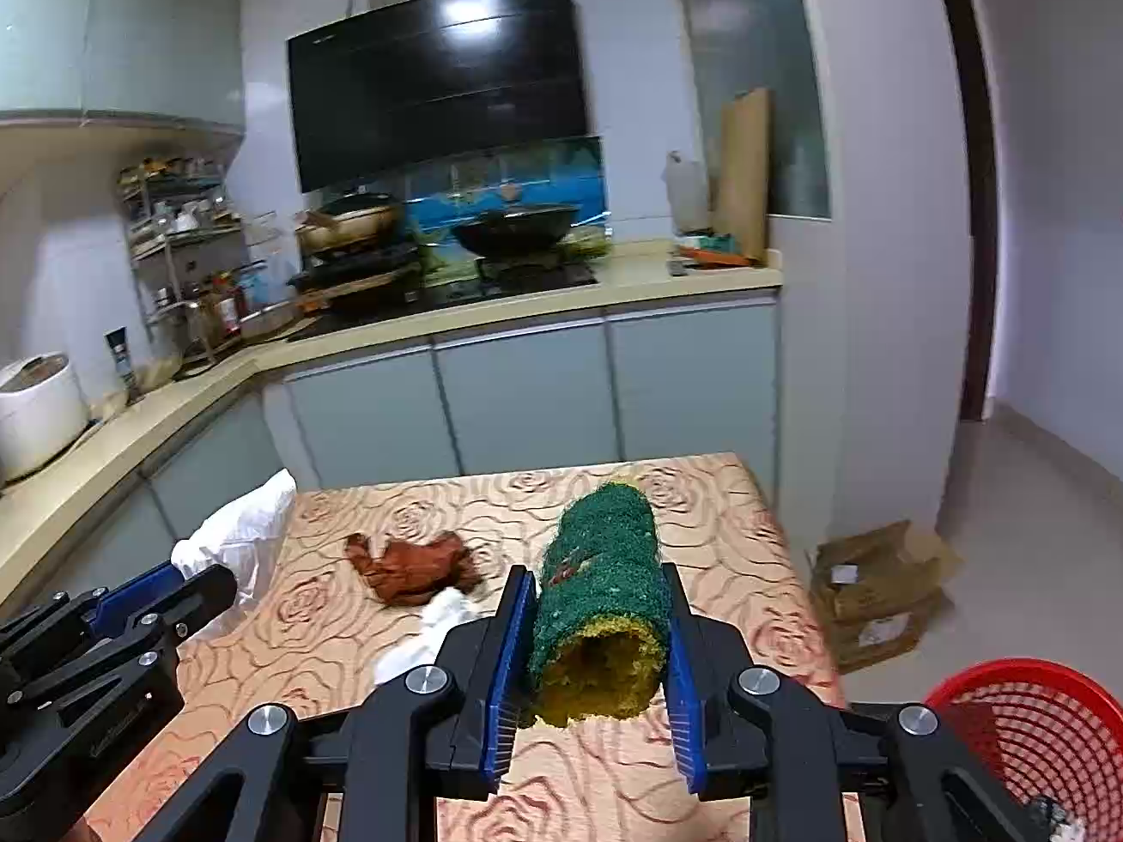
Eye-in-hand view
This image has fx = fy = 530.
The crumpled brown wrapper at pixel (413, 568) to the rolled green scouring sponge at pixel (601, 602), how far? Answer in centimetres. Digits only.
32.1
Can you estimate how wide the rolled green scouring sponge actually is? Answer in centimetres. Digits only.
2.6
please estimate depth for the rolled green scouring sponge
Answer in centimetres. Digits only.
9.4
